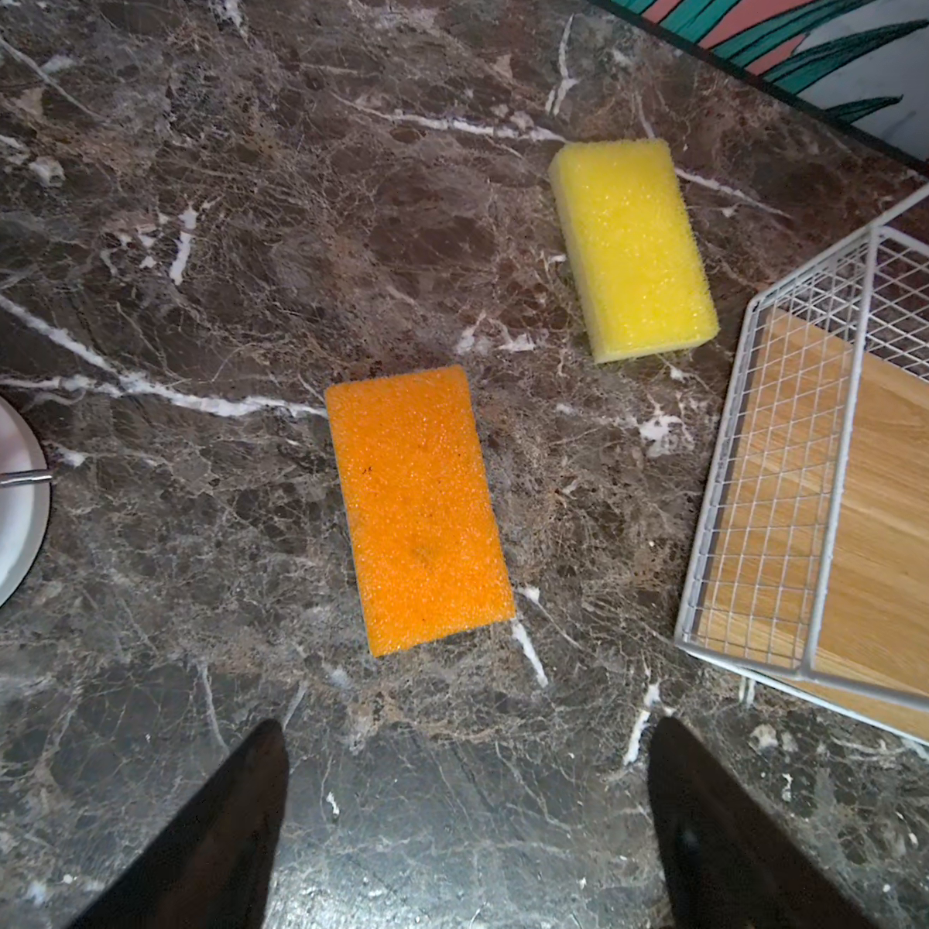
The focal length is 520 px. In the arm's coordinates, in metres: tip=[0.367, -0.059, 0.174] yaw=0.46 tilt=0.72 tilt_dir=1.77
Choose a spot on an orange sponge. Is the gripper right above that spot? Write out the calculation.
Orange sponge: at (424, 530)
Going straight down, the gripper lands at: (395, 648)
Offset right in the picture ≈ 0.012 m
Offset up in the picture ≈ 0.047 m
Picture right, in the arm's axes = (cos(yaw), sin(yaw)) = (cos(0.46), sin(0.46)) = (0.896, 0.444)
Picture up, in the arm's axes = (-sin(yaw), cos(yaw)) = (-0.444, 0.896)
Move = offset right * picture right + offset up * picture up = 0.012 * (0.896, 0.444) + 0.047 * (-0.444, 0.896) = (-0.010, 0.047) m
Goal = tip + move = (0.367, -0.059) + (-0.010, 0.047) = (0.357, -0.012) m
Length of the move = sqrt((-0.010)^2 + 0.047^2) = 0.048 m
Lined up (within 0.02 m)? 0.048 >= 0.02, so no
